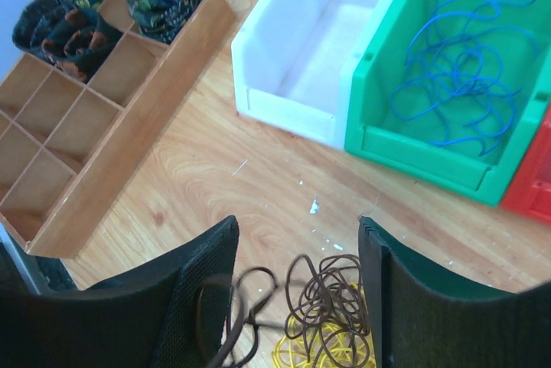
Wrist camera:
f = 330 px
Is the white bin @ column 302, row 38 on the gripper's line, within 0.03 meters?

no

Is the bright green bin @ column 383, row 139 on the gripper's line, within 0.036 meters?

no

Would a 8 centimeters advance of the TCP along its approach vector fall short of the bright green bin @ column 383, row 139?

yes

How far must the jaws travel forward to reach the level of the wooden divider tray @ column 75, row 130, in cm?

21.7 centimeters

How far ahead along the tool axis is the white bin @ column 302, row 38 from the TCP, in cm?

26.6 centimeters

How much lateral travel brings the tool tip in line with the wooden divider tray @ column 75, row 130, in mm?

left: 279 millimeters

